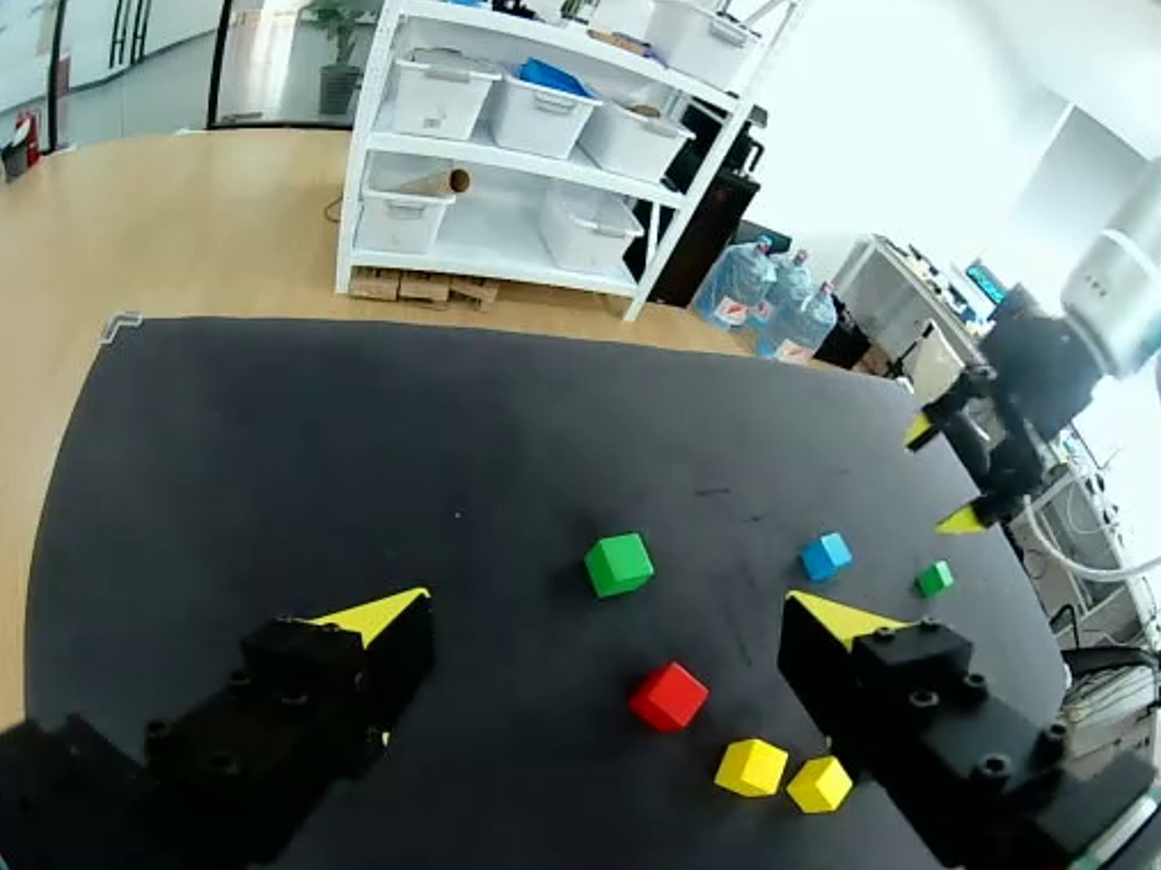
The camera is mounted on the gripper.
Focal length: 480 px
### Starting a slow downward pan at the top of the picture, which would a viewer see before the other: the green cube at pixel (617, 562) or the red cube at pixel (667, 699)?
the green cube

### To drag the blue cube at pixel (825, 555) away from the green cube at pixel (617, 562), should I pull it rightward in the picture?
yes

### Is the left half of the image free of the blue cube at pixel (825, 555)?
yes

